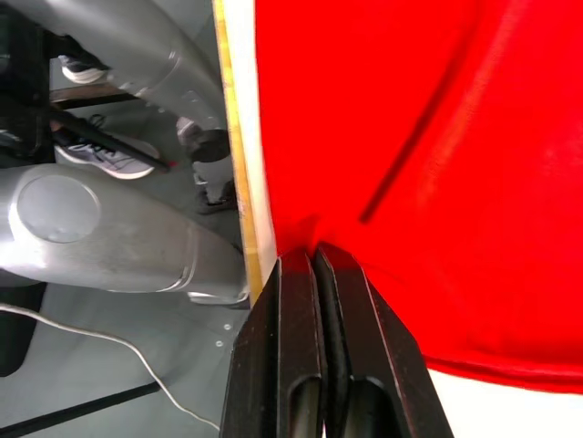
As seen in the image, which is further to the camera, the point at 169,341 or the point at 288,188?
the point at 169,341

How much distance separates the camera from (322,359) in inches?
2.37

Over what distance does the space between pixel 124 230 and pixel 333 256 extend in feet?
0.883

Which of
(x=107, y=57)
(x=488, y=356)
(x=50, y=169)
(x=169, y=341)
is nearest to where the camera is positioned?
(x=488, y=356)

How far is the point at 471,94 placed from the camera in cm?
10.9

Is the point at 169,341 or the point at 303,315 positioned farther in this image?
the point at 169,341

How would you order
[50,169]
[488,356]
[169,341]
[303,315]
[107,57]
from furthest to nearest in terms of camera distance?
[169,341] > [107,57] > [50,169] > [488,356] > [303,315]

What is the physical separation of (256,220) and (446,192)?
5.8 centimetres

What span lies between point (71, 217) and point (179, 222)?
0.104 meters

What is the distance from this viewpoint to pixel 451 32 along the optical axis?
11.4 cm

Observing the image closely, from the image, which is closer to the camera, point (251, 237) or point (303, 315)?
point (303, 315)

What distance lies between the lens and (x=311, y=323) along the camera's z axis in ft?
0.212

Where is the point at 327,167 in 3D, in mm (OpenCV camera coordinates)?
(11, -15, 109)

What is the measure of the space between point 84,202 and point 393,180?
0.264 meters

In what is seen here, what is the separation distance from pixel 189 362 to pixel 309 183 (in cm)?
85.1

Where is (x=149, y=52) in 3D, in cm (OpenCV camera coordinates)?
(-15.7, -18.2, 39.2)

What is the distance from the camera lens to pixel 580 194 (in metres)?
0.104

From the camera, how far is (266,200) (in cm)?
10.9

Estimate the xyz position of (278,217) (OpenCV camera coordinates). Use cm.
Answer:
(-0.4, 0.0, 10.5)

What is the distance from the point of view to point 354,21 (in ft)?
0.384

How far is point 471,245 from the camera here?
0.343ft

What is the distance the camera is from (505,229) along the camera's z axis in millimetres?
105
